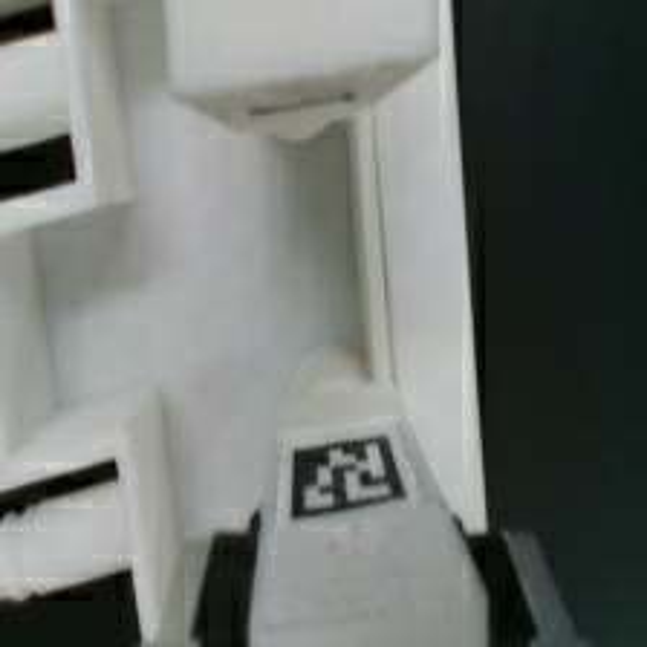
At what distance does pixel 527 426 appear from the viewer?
0.492ft

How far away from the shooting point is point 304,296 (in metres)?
0.140

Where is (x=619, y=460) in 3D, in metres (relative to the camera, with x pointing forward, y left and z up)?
(0.153, -0.097, -0.027)

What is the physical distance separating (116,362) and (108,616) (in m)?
0.049

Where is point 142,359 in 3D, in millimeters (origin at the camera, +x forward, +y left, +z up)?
(140, 57, -7)

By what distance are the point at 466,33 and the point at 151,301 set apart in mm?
105

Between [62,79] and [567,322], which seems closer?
[62,79]

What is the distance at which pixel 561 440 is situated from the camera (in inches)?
5.95

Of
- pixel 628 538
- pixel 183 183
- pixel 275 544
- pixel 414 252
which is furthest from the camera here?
pixel 628 538

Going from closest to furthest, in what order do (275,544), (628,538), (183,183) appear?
(275,544) < (183,183) < (628,538)

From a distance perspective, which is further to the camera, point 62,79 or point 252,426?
point 252,426

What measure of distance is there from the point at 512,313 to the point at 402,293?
0.166 ft

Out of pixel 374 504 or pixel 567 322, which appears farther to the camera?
pixel 567 322

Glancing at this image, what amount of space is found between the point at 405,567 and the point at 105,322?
0.368 feet

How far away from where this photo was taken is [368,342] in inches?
5.00

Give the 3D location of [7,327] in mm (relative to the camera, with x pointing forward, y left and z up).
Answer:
(120, 84, -1)

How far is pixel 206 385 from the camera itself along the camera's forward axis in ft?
0.464

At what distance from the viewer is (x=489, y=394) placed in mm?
148

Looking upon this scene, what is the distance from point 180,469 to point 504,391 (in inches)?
4.11

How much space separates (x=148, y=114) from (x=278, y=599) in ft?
0.345

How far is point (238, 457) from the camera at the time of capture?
0.144m

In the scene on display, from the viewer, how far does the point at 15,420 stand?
0.392ft

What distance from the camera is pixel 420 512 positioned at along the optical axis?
0.064 metres
